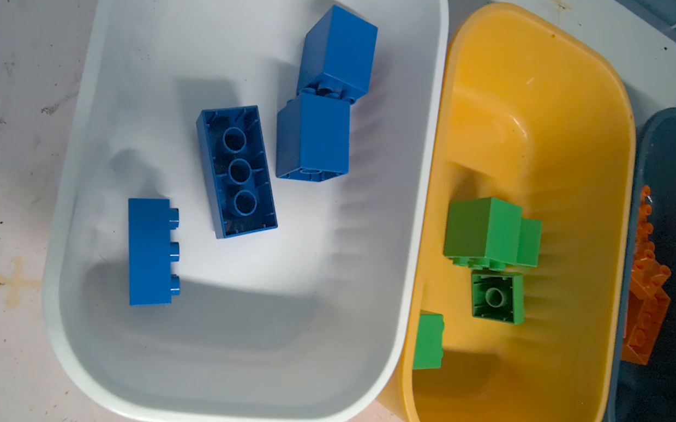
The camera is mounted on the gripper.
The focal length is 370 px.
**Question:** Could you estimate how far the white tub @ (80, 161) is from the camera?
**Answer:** Roughly 11.9 cm

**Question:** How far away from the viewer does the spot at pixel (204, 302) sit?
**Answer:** Roughly 19.8 cm

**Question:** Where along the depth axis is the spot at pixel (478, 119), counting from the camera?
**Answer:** Roughly 31.7 cm

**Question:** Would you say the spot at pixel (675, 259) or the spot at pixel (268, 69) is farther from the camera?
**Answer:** The spot at pixel (675, 259)

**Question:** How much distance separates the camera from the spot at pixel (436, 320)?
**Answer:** Roughly 24.4 cm

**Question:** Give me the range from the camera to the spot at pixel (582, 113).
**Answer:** Roughly 30.6 cm

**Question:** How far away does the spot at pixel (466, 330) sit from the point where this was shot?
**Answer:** Roughly 30.2 cm

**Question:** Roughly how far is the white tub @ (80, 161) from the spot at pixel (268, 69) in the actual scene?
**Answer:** Roughly 13.6 cm

